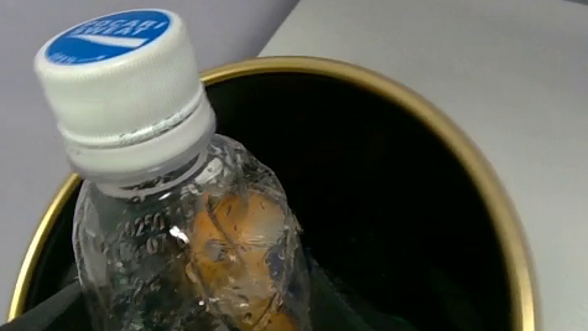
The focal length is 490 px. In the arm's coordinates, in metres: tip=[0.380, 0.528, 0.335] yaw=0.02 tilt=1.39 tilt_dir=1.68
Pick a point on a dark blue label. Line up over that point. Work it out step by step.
Dark blue label: at (113, 35)
Where the gripper would land: (209, 281)
Offset right in the picture ≈ 0.017 m (measured in the arm's xy plane; from this camera angle, the point appears left of the landing spot)
Offset up in the picture ≈ 0.023 m
Picture right, in the arm's axes = (cos(yaw), sin(yaw)) = (cos(0.02), sin(0.02)) = (1.000, 0.020)
Picture up, in the arm's axes = (-sin(yaw), cos(yaw)) = (-0.020, 1.000)
Move = offset right × picture right + offset up × picture up = 0.017 × (1.000, 0.020) + 0.023 × (-0.020, 1.000) = (0.017, 0.023) m
Target = tip + move = (0.380, 0.528) + (0.017, 0.023) = (0.397, 0.551) m
Length of the move = √(0.017² + 0.023²) = 0.029 m
Lined up before moving (within 0.02 m)? 0.029 ≥ 0.02, so no
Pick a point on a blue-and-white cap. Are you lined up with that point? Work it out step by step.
Blue-and-white cap: at (118, 75)
Where the gripper would land: (209, 281)
Offset right in the picture ≈ 0.021 m (measured in the arm's xy plane; from this camera angle, the point appears left of the landing spot)
Offset up in the picture ≈ 0.010 m
Picture right, in the arm's axes = (cos(yaw), sin(yaw)) = (cos(0.02), sin(0.02)) = (1.000, 0.020)
Picture up, in the arm's axes = (-sin(yaw), cos(yaw)) = (-0.020, 1.000)
Move = offset right × picture right + offset up × picture up = 0.021 × (1.000, 0.020) + 0.010 × (-0.020, 1.000) = (0.021, 0.010) m
Target = tip + move = (0.380, 0.528) + (0.021, 0.010) = (0.401, 0.538) m
Length of the move = √(0.021² + 0.010²) = 0.023 m
Lined up (within 0.02 m)? 0.023 ≥ 0.02, so no
